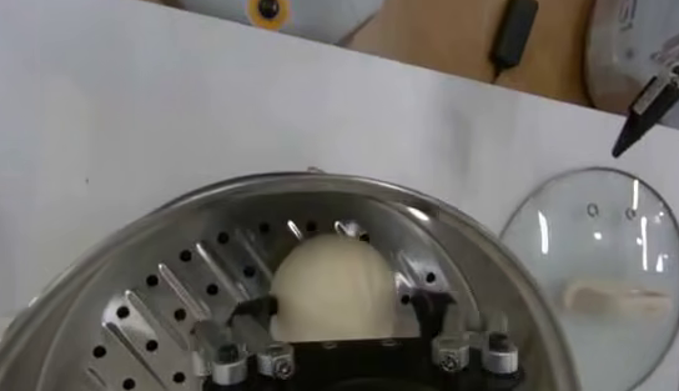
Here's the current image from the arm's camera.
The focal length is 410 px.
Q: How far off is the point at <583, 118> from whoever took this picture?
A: 0.483 m
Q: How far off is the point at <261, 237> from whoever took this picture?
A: 0.240 m
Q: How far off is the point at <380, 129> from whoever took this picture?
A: 0.410 m
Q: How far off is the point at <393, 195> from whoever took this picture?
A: 0.189 m
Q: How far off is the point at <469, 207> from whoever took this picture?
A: 0.442 m
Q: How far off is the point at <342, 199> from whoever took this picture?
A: 0.251 m
